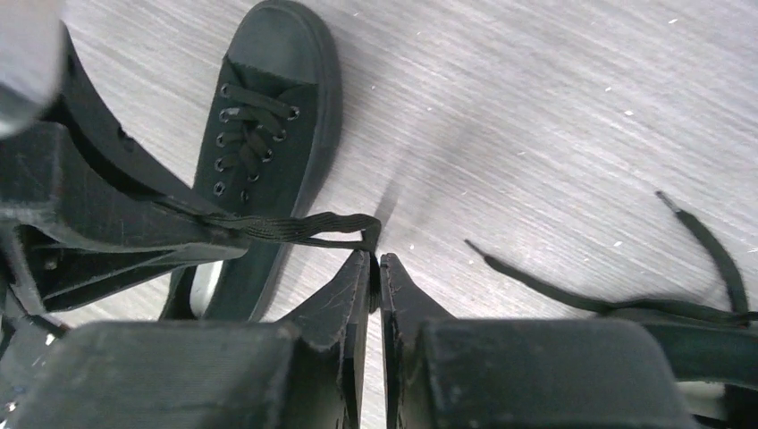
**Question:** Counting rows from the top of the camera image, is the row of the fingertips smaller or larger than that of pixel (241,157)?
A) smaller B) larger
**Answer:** B

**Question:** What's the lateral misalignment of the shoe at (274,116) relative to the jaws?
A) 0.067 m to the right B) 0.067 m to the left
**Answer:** B

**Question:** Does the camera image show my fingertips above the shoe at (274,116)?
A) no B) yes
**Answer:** A

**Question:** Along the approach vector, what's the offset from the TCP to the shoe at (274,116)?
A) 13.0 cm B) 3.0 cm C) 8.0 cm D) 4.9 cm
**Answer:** A

